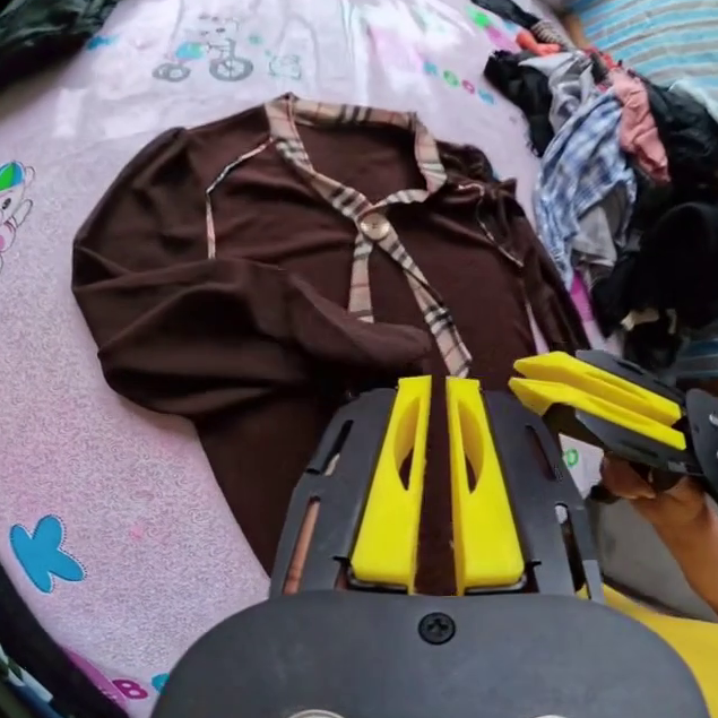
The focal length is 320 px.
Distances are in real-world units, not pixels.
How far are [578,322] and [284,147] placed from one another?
634 millimetres

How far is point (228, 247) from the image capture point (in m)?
0.323

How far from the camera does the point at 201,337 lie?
0.301 meters

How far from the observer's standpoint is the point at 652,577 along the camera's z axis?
1388 millimetres

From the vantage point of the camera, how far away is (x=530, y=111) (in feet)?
1.934

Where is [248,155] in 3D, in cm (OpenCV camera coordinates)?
(-14.1, -24.0, 33.4)

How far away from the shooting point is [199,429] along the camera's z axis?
0.990ft

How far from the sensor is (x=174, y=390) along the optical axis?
11.22 inches

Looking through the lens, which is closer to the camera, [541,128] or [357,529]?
[357,529]

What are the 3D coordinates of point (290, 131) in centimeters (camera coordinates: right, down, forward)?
(-10.1, -28.8, 35.3)

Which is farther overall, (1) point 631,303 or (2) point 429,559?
(1) point 631,303

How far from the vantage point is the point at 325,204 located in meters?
0.368

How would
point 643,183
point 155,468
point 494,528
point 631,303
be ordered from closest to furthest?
point 494,528 → point 155,468 → point 643,183 → point 631,303

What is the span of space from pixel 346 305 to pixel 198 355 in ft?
0.562

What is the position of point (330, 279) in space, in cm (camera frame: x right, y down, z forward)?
(-3.5, -9.2, 36.8)

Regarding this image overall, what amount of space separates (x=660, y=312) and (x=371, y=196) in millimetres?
975

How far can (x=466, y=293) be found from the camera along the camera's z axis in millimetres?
455

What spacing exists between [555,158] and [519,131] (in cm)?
11.7

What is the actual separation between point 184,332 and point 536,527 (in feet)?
1.035

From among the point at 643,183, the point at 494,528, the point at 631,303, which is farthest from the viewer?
the point at 631,303

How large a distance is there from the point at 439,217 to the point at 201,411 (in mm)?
399

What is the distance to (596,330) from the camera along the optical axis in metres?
0.674

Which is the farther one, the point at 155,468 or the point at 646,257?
the point at 646,257
